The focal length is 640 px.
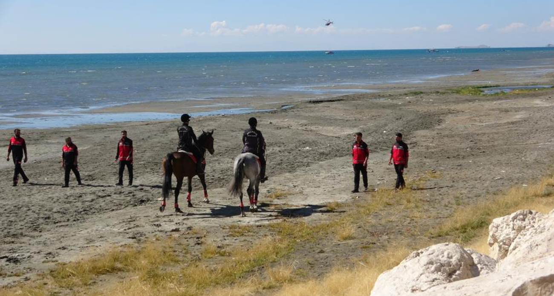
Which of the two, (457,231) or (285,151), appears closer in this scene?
(457,231)

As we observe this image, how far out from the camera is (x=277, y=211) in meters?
16.6

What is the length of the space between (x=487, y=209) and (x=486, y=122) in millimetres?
19958

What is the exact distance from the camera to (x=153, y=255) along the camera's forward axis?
40.6 feet

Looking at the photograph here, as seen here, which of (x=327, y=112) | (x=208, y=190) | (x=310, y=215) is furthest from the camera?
(x=327, y=112)

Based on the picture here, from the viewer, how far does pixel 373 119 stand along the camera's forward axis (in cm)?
3650

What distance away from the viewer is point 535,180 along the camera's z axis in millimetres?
18266

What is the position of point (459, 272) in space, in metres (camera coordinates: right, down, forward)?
(1.85, 1.26, 6.50)

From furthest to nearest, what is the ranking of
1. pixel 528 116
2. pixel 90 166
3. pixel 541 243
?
pixel 528 116
pixel 90 166
pixel 541 243

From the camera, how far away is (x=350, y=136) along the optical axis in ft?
99.3

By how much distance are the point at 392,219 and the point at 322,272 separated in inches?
165

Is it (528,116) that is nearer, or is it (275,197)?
(275,197)

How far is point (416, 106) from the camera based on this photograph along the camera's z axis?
1683 inches

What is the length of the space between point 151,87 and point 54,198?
58010 millimetres

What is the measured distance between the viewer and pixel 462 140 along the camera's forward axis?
27.8m

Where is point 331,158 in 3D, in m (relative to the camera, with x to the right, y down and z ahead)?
(2.10, 0.41, 24.80)

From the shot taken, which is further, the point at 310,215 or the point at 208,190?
the point at 208,190

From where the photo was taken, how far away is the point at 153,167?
23.3 meters

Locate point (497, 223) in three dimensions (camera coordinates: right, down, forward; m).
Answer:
(2.68, 0.91, 7.79)

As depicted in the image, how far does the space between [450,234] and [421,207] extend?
118 inches

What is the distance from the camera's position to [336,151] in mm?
26172

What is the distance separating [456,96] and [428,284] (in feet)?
145

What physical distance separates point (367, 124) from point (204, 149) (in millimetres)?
18775
